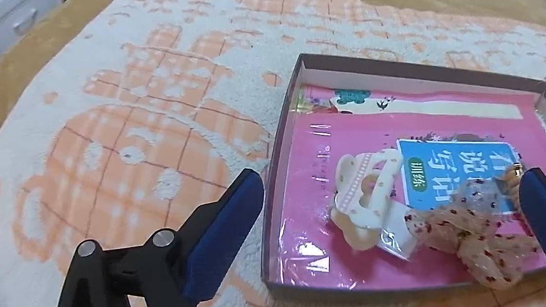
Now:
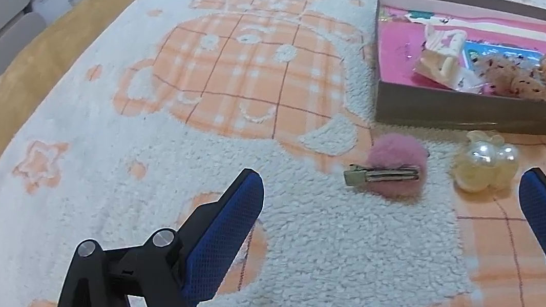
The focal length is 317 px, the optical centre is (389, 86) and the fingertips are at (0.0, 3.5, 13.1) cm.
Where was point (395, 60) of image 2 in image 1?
[305, 191]
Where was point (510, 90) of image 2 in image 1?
[457, 253]
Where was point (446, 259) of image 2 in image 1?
out of view
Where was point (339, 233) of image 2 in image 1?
out of view
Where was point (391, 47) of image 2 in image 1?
[303, 166]
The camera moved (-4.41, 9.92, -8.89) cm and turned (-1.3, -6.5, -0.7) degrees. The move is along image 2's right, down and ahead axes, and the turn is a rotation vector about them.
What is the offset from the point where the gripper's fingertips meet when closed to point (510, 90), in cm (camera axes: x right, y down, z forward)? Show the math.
Same point in image 1: (457, 253)
Lens distortion: too large to triangulate
Estimated depth: about 26.1 cm
Right of the camera: about 10.6 cm
Down from the camera: about 0.4 cm
From the fingertips = (right, down, depth) - fingertips = (10.6, 0.4, 26.1) - (0.0, 3.5, 13.1) = (10.6, -3.1, 13.0) cm
Is that point where the fingertips would close? no
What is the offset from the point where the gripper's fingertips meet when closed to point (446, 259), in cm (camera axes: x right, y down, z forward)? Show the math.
Same point in image 1: out of view, so can't triangulate
Estimated depth: about 15.8 cm
Right of the camera: about 3.2 cm
Down from the camera: about 9.7 cm
From the fingertips = (right, down, depth) - fingertips = (3.2, 9.7, 15.8) - (0.0, 3.5, 13.1) = (3.2, 6.2, 2.7) cm
Is that point where the fingertips would close? no
